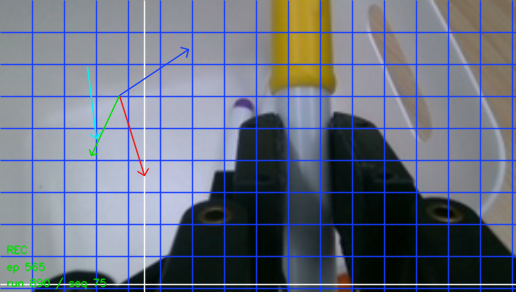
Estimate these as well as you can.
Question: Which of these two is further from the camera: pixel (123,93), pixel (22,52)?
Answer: pixel (123,93)

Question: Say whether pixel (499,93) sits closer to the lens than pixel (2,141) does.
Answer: no

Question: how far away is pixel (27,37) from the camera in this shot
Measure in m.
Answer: ~0.24 m

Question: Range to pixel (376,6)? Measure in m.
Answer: ~0.35 m

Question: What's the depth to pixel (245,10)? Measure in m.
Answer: ~0.27 m

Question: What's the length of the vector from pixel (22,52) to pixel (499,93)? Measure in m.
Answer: ~0.35 m

